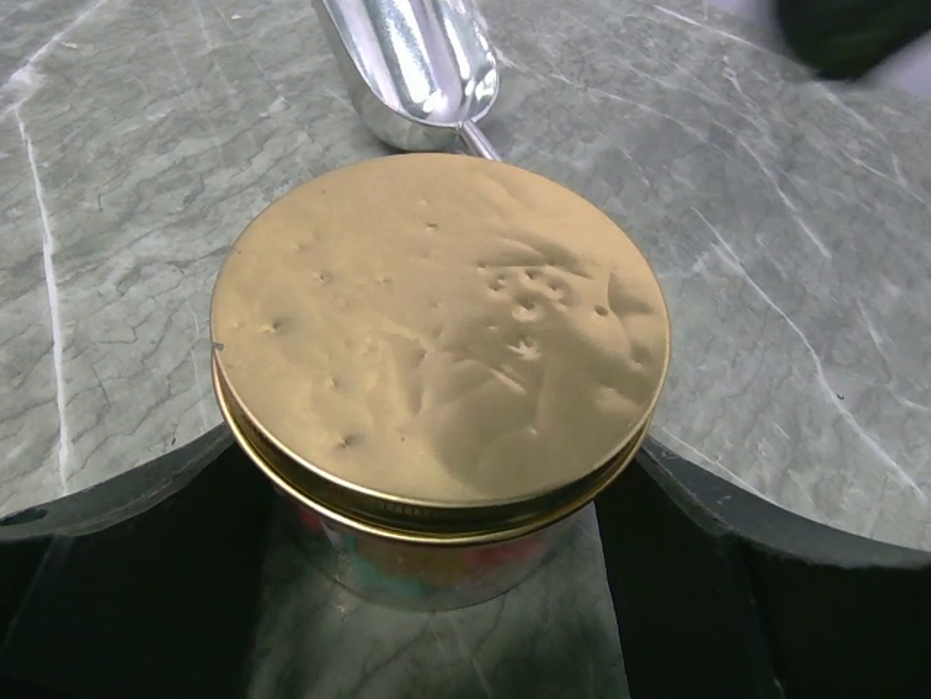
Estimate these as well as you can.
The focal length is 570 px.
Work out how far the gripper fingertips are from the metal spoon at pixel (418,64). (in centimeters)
15.9 centimeters.
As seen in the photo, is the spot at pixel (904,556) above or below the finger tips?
Below.
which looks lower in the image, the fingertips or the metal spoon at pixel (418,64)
The fingertips.
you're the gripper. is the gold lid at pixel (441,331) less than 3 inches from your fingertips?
Yep.
